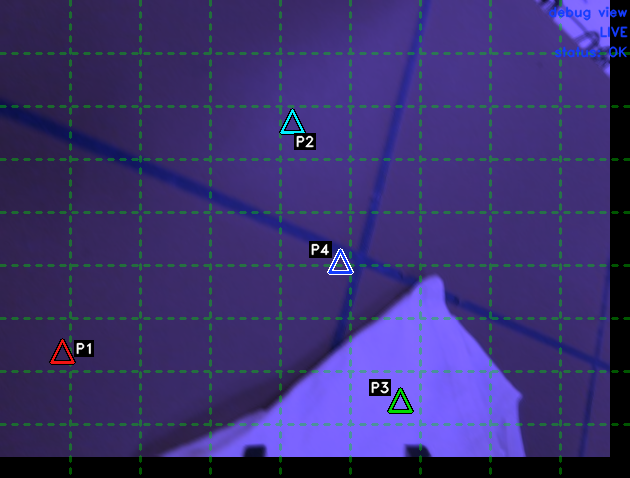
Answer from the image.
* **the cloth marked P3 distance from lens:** 15.2 inches
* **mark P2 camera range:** 13.8 inches
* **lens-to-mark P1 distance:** 10.3 inches
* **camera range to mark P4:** 14.4 inches
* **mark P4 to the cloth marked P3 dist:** 5.4 inches
